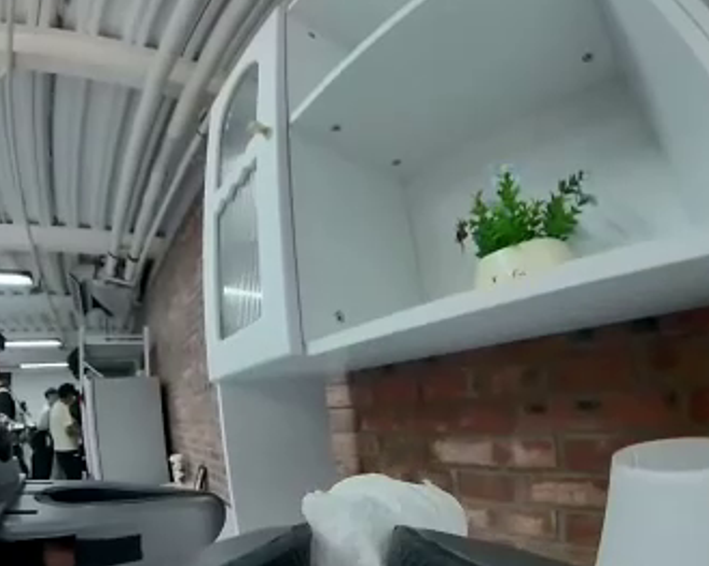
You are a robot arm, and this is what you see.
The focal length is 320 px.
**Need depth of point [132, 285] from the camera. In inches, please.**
I'd estimate 120.9 in.

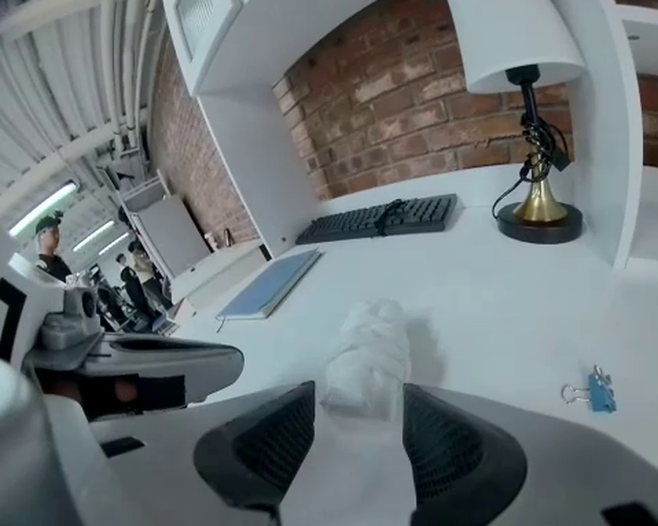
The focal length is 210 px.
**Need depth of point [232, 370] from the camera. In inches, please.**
I'd estimate 5.2 in.

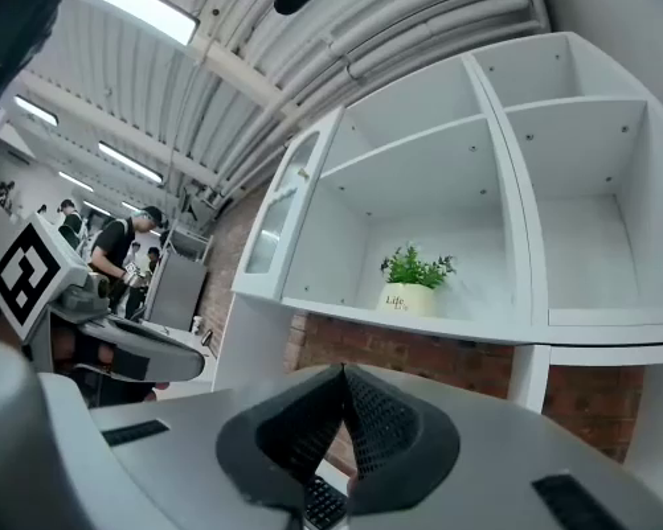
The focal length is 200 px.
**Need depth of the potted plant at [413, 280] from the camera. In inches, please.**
I'd estimate 15.1 in.

